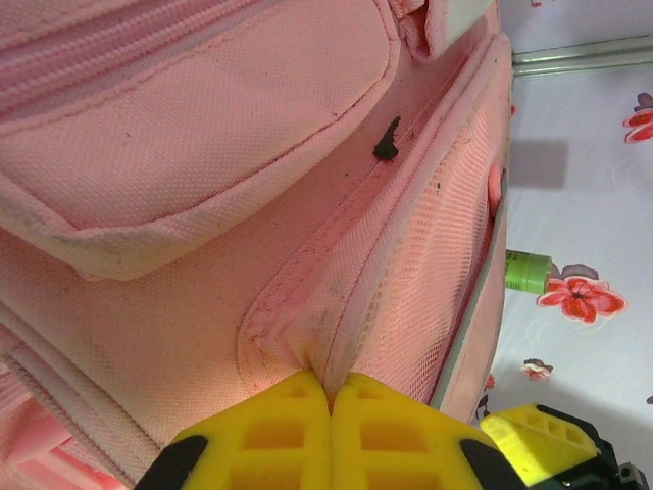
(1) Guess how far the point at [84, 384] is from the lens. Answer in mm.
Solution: approx. 84 millimetres
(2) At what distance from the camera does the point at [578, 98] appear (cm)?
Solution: approx. 62.4 centimetres
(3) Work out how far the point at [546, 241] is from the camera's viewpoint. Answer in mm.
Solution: approx. 647 millimetres
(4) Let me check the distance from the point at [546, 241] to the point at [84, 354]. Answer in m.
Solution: approx. 0.696 metres
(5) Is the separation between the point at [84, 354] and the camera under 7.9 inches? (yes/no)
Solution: yes
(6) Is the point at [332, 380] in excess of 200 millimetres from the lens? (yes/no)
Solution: no
